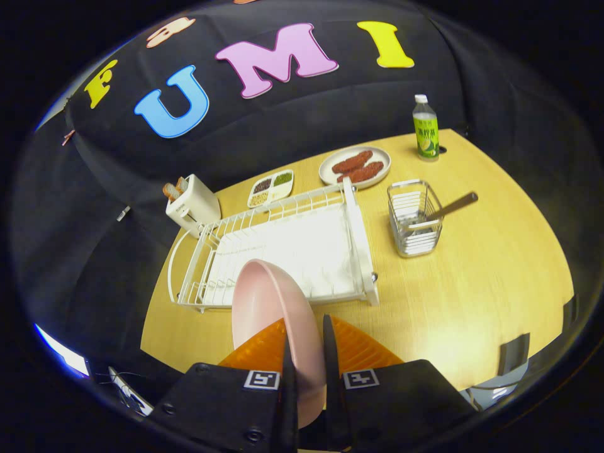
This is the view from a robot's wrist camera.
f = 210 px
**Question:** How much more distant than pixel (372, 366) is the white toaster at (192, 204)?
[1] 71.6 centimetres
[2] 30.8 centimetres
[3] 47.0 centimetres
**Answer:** 3

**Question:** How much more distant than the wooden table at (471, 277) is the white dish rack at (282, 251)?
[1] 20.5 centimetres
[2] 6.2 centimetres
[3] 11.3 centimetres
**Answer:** 1

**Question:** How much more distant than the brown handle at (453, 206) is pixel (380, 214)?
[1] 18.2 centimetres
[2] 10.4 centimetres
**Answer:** 1

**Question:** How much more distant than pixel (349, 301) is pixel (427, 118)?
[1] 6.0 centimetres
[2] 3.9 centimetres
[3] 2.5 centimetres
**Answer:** 1

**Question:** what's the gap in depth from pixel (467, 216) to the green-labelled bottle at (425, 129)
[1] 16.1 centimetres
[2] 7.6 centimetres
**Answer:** 2

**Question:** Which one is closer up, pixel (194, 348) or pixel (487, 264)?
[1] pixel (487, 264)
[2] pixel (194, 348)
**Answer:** 1

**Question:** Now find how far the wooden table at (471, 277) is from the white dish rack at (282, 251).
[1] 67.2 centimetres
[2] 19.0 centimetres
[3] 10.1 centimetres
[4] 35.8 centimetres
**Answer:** 4

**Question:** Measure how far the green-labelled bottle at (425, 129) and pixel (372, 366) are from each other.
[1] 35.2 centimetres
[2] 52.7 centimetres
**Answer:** 2

